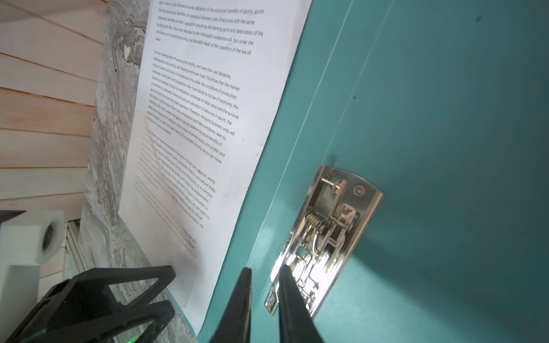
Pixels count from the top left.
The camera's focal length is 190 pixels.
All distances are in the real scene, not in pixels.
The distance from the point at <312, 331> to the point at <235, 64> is 162mm.
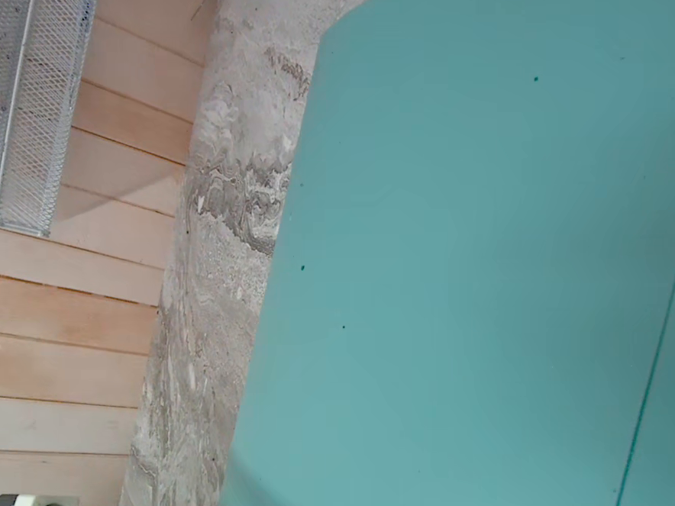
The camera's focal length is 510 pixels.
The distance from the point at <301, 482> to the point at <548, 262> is 174mm.
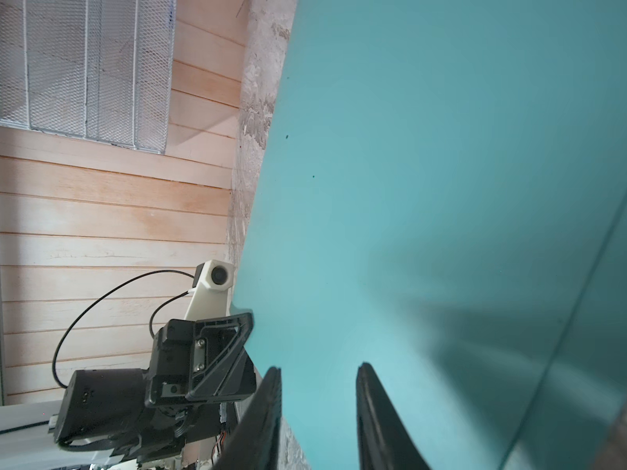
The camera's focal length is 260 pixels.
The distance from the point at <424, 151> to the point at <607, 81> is 49mm.
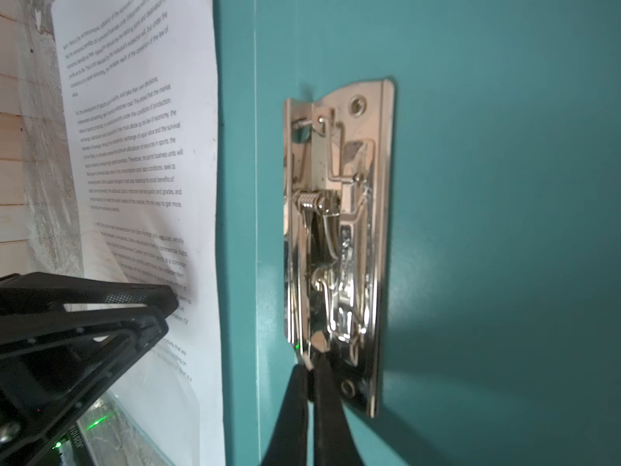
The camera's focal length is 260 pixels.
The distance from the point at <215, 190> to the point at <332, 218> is 66mm.
